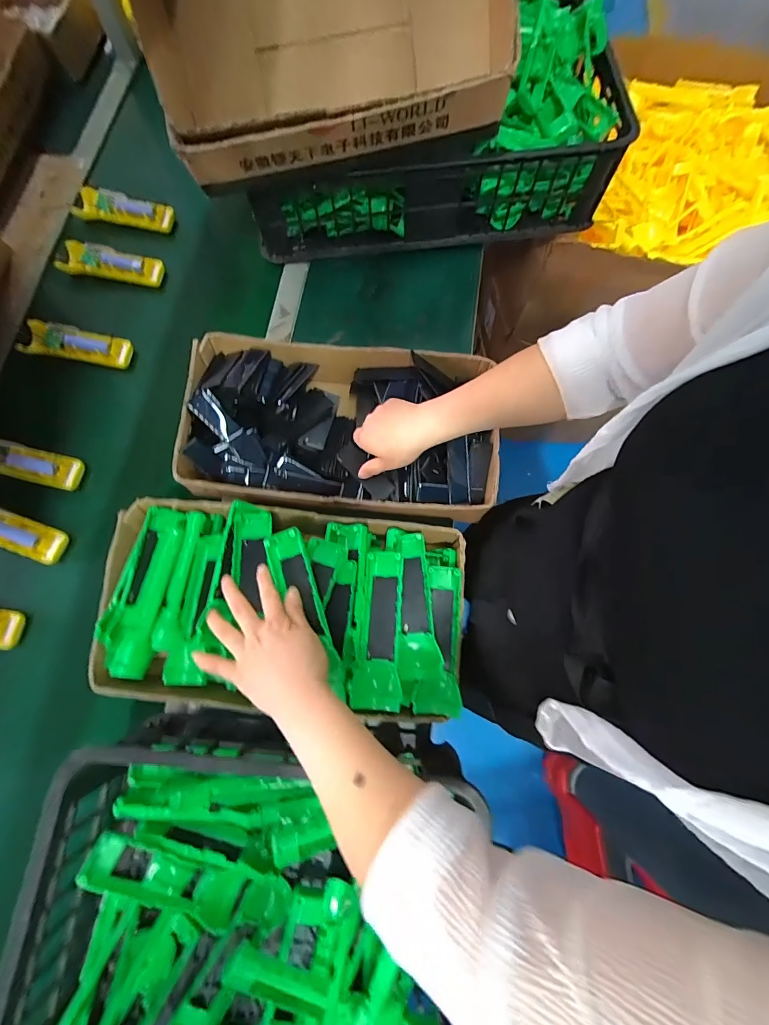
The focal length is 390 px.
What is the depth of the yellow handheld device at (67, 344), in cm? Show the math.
Edge pixels: (19, 334), (133, 355)
Actual size ≈ 18.8 cm
Size in pixels = sqrt((133 - 19)^2 + (355 - 334)^2) = 116 px
Distance from the camera = focal length * actual size / size in pixels = 390 * 18.8 / 116 = 63.2 cm
